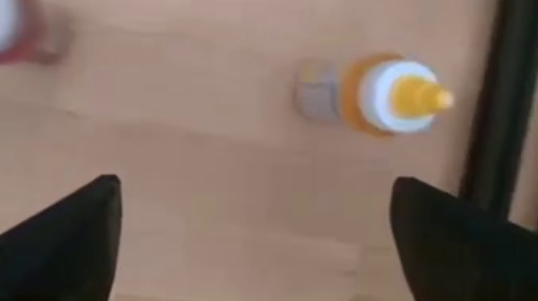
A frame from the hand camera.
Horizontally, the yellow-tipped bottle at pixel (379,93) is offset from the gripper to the right.
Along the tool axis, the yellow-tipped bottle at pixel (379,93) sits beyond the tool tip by 8.4 centimetres.
